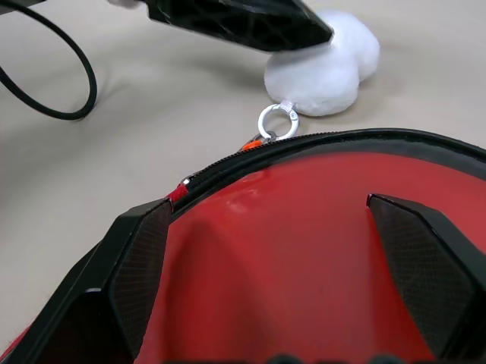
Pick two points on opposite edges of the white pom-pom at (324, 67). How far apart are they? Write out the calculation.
True size: about 5.9 cm
Opposite edges: (289, 100), (367, 29)
Size in pixels = sqrt((367 - 289)^2 + (100 - 29)^2) = 105 px
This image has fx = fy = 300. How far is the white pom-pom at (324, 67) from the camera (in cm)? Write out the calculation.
Depth = focal length * true size / size in pixels = 300 * 5.9 / 105 = 16.9 cm
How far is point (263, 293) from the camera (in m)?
0.095
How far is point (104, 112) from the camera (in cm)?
22.1
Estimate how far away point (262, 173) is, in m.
0.123
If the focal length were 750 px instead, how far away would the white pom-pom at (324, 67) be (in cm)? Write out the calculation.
Depth = focal length * true size / size in pixels = 750 * 5.9 / 105 = 42.1 cm
